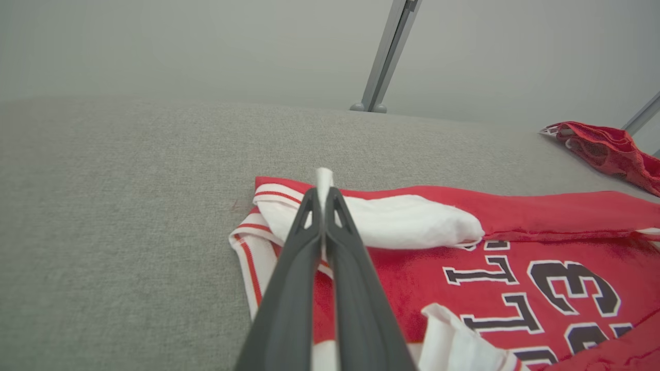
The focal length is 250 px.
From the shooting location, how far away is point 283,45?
0.562m

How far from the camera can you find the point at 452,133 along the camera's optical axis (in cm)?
36.3

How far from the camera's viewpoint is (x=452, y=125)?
15.25 inches

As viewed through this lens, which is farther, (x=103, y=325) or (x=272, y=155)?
(x=272, y=155)

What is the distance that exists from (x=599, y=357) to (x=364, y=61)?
622mm

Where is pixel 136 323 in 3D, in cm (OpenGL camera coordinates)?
(-10.3, -7.9, -13.0)

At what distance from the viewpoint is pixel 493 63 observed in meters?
0.682

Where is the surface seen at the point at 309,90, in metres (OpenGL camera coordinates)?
(-0.053, 0.218, -0.644)

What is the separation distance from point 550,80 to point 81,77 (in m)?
1.240

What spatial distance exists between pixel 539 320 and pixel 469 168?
17.0cm

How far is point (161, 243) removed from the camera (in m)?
0.165

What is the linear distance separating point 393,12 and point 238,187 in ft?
1.805

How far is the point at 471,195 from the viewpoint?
22.3 centimetres

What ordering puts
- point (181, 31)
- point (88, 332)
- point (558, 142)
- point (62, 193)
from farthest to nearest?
point (181, 31) → point (558, 142) → point (62, 193) → point (88, 332)

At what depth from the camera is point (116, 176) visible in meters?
0.200

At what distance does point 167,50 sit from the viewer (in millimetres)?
532

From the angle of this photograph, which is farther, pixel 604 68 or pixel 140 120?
pixel 604 68
